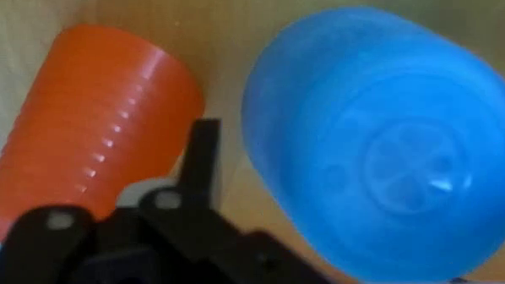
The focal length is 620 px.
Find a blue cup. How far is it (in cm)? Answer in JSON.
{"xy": [410, 157], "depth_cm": 14.3}
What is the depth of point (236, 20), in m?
0.242
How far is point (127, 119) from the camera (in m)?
0.247
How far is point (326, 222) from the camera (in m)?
0.147
